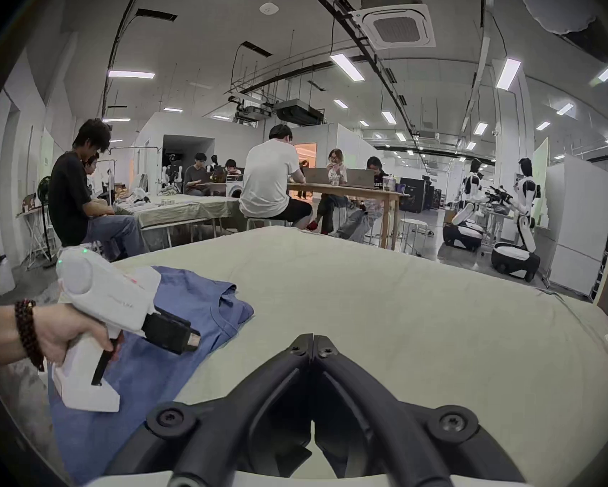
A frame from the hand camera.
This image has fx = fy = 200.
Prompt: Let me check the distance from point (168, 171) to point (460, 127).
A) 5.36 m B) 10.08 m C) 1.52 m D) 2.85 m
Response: B

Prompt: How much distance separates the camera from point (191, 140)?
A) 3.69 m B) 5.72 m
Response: B

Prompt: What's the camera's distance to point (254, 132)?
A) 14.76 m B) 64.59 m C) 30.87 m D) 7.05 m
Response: D

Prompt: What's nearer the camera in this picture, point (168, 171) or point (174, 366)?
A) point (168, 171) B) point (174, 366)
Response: B

